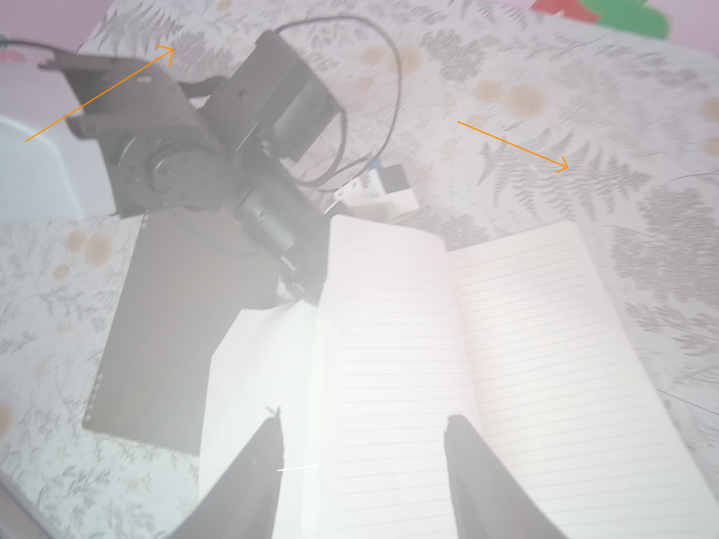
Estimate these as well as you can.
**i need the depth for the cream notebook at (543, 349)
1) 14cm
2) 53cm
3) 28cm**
3

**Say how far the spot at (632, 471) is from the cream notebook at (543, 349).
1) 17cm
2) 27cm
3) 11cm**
3

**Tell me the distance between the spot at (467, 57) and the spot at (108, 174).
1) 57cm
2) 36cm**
2

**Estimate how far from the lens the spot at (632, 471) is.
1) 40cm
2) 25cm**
2

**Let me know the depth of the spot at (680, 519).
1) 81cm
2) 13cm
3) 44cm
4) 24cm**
4

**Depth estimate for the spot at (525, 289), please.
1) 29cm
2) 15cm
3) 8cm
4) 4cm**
1

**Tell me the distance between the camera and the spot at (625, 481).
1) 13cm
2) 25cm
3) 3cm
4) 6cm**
2

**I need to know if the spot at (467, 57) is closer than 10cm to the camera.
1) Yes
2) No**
2

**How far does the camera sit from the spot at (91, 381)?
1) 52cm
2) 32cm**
2

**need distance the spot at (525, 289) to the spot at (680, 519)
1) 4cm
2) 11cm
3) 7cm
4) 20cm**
4

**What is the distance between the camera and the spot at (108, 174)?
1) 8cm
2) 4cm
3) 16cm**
3

